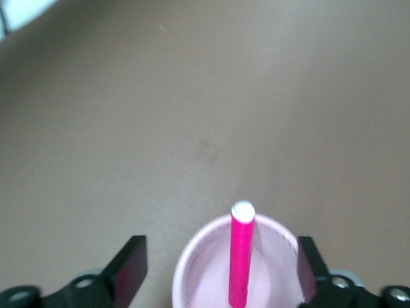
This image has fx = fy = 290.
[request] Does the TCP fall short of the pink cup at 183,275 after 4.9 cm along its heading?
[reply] No
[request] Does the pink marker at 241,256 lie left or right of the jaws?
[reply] Right
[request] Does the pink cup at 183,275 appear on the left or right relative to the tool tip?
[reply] Left
